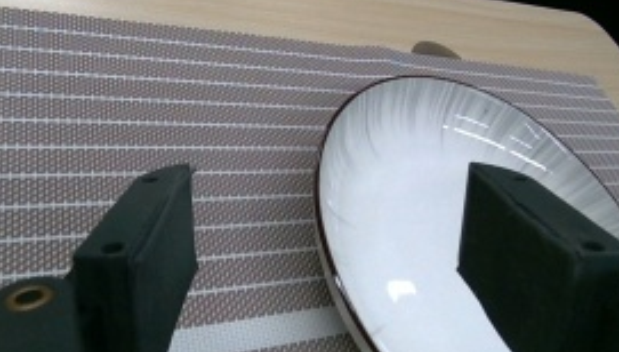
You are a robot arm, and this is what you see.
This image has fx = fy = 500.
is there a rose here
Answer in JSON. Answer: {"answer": false}
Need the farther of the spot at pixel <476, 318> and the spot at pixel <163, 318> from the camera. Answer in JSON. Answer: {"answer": "spot at pixel <476, 318>"}
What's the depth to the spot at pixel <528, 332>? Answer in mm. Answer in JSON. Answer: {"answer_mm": 82}
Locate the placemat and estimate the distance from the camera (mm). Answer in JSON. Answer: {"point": [92, 99], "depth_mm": 208}
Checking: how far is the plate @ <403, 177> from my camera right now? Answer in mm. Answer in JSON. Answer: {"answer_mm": 247}
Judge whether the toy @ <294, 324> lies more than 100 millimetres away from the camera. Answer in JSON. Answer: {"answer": null}
